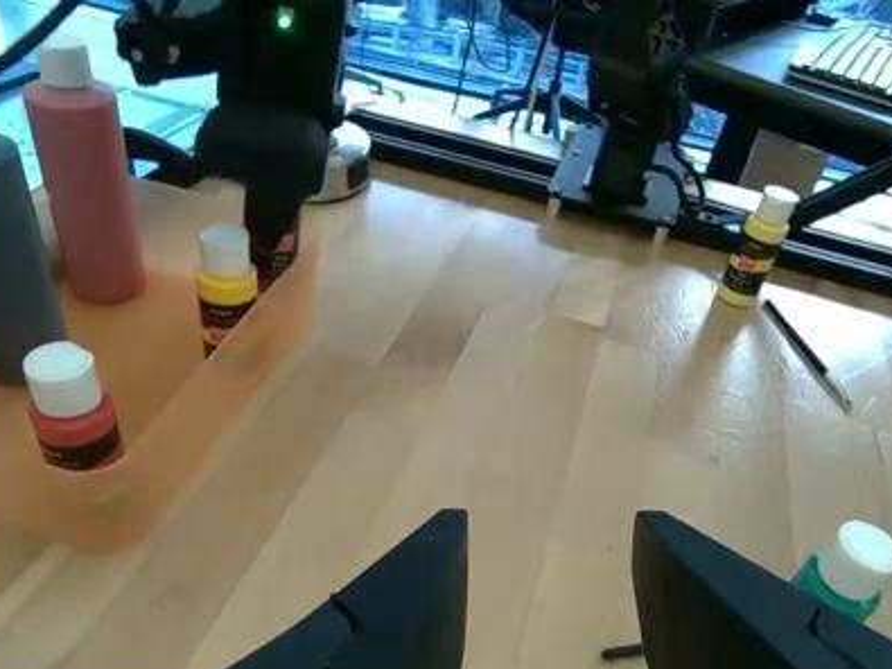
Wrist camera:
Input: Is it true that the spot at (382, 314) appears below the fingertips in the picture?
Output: No.
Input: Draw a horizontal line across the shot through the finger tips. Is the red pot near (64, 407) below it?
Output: No.
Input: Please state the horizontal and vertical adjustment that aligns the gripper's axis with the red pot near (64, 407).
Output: Left: 0.189 m, then down: 0.048 m.
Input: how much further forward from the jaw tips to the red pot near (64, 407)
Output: 0.195 m.
